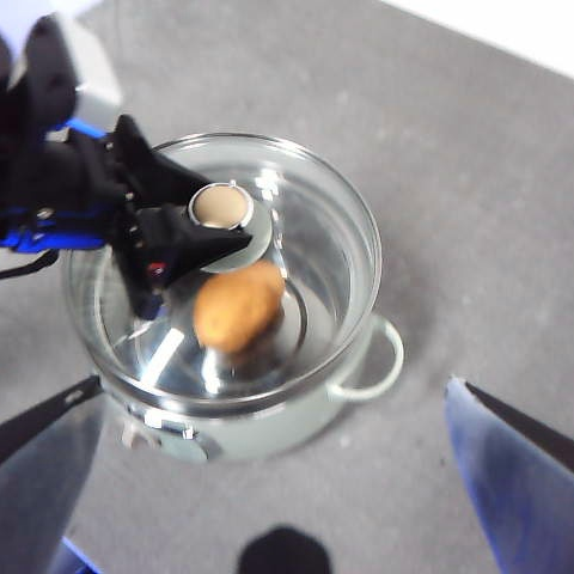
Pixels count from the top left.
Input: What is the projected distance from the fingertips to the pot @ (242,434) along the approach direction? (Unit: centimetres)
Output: around 22.1 cm
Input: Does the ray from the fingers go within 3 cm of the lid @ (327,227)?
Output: no
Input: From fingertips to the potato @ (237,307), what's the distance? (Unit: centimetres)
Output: around 32.1 cm
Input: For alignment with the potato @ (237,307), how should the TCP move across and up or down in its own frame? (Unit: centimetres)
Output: left 3.2 cm / down 10.9 cm
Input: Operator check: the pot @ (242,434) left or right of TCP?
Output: left
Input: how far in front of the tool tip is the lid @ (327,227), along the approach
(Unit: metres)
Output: around 0.334 m
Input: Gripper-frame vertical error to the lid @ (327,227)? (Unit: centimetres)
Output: down 4.9 cm
